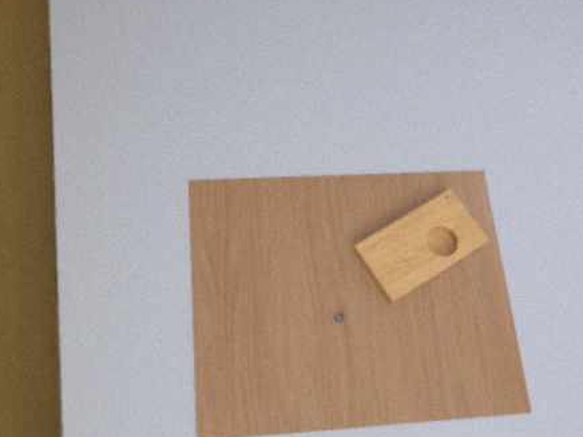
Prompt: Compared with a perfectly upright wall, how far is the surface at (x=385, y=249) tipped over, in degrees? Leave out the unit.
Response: 90

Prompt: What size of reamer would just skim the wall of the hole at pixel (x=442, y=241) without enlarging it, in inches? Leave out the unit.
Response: 1.9

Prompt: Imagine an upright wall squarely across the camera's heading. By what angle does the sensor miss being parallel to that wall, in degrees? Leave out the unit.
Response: 69

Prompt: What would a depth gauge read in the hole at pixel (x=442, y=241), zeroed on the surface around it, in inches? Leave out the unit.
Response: 0.7

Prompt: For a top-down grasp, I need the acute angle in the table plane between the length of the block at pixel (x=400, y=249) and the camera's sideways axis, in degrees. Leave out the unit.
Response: 32

